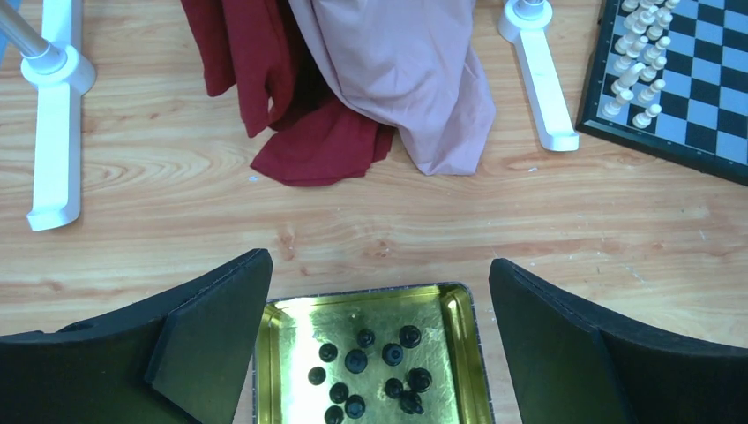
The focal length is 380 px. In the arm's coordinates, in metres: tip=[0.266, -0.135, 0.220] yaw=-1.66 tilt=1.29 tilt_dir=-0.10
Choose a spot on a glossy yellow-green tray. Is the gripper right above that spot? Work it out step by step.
Glossy yellow-green tray: pixel (304, 322)
Where the gripper would land: (370, 328)
Gap right in the image: about -0.058 m
Gap up in the image: about 0.004 m
Image right, in the arm's axes = (cos(yaw), sin(yaw)) = (cos(-1.66), sin(-1.66)) = (-0.089, -0.996)
Image up, in the arm's axes = (-sin(yaw), cos(yaw)) = (0.996, -0.089)
Move = gap right * image right + gap up * image up = -0.058 * (-0.089, -0.996) + 0.004 * (0.996, -0.089) = (0.009, 0.057) m
New position = tip + move = (0.266, -0.135) + (0.009, 0.057) = (0.275, -0.078) m
Distance to move = sqrt(0.009^2 + 0.057^2) = 0.058 m
Lined up (within 0.02 m)? 0.058 >= 0.02, so no
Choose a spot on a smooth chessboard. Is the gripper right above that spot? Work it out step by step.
Smooth chessboard: pixel (694, 136)
Where the gripper would land: (370, 328)
Gap right in the image: about 0.343 m
Gap up in the image: about 0.204 m
Image right, in the arm's axes = (cos(yaw), sin(yaw)) = (cos(-1.66), sin(-1.66)) = (-0.089, -0.996)
Image up, in the arm's axes = (-sin(yaw), cos(yaw)) = (0.996, -0.089)
Move = gap right * image right + gap up * image up = 0.343 * (-0.089, -0.996) + 0.204 * (0.996, -0.089) = (0.173, -0.360) m
New position = tip + move = (0.266, -0.135) + (0.173, -0.360) = (0.439, -0.495) m
Distance to move = sqrt(0.173^2 + (-0.360)^2) = 0.399 m
Lined up (within 0.02 m)? 0.399 >= 0.02, so no
